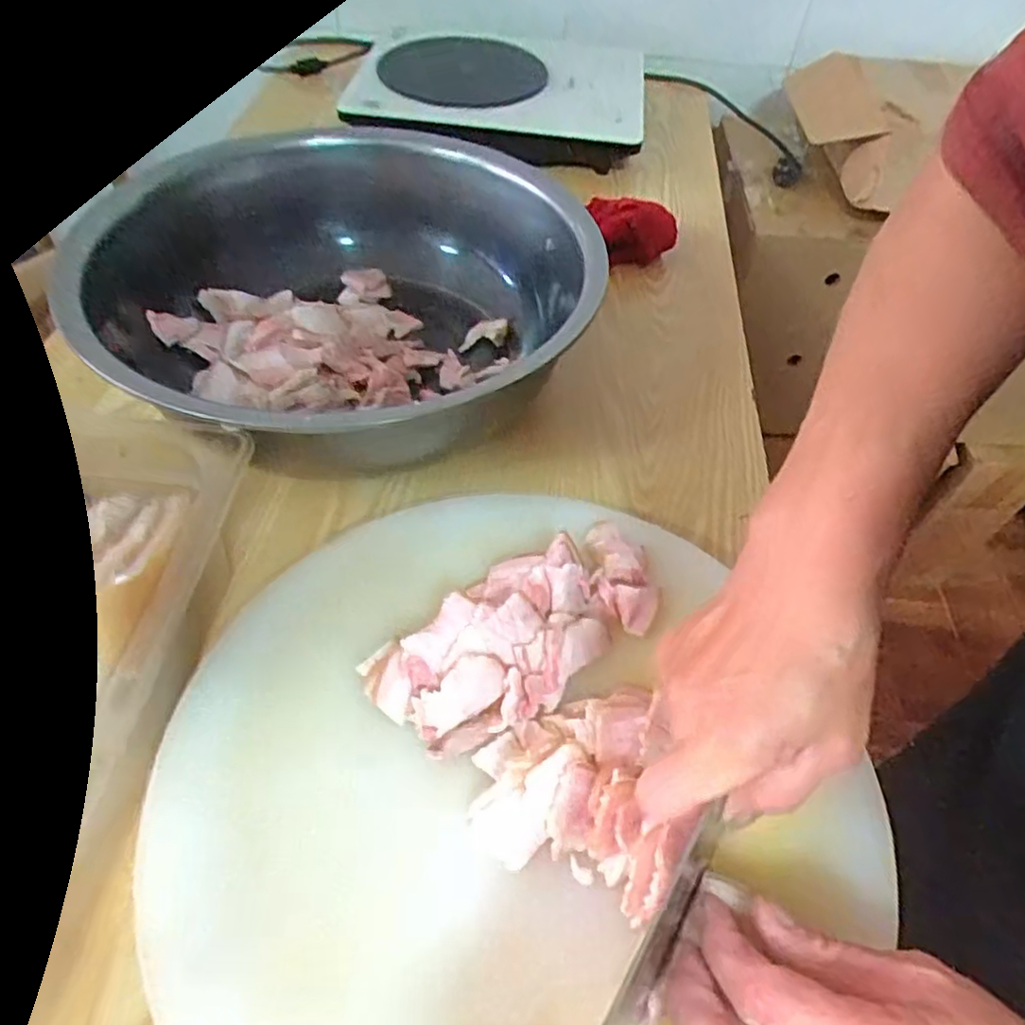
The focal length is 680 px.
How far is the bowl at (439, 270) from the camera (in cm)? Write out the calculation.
Endpoints: (49, 291), (606, 291)
Real size ≈ 42.3 cm
Apparent size = 606 - 49 = 557 px
Distance = focal length · real size / apparent size = 680 · 42.3 / 557 = 51.6 cm
